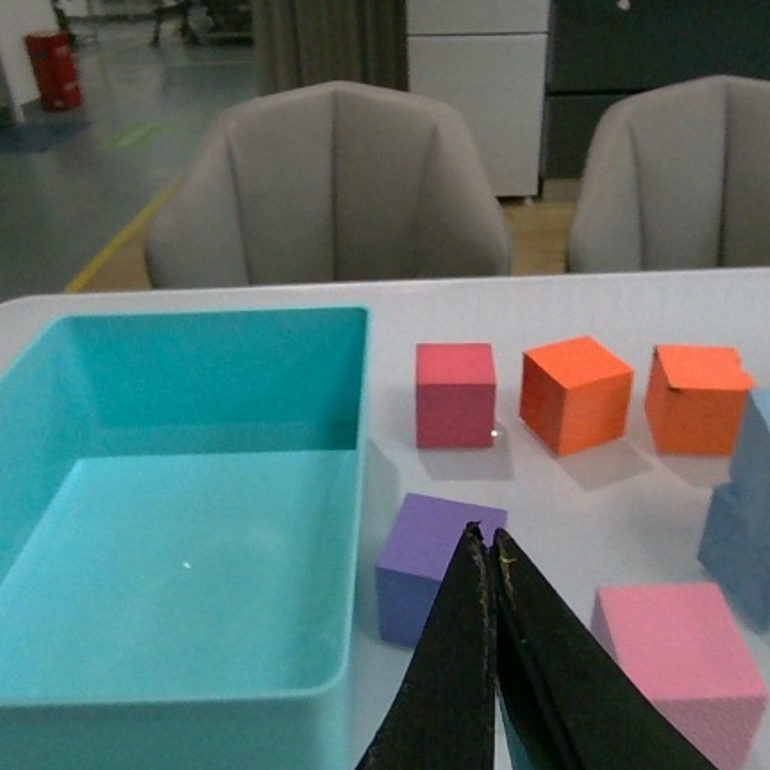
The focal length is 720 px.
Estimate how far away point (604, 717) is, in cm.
6.5
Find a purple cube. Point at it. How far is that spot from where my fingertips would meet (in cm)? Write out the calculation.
Where the fingertips would meet: pixel (463, 526), depth: about 10.2 cm
Purple cube: pixel (431, 563), depth: about 36.1 cm
Forward = object depth - fingertip depth = 36.1 - 10.2 = 25.9 cm
Right of the fingertips: about 0.6 cm
Down from the fingertips: about 7.3 cm
Straight-line distance = sqrt(forward^2 + right^2 + down^2) = sqrt(25.9^2 + 0.6^2 + 7.3^2) = 26.9 cm
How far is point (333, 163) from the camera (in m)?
0.979
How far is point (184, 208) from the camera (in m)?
0.933
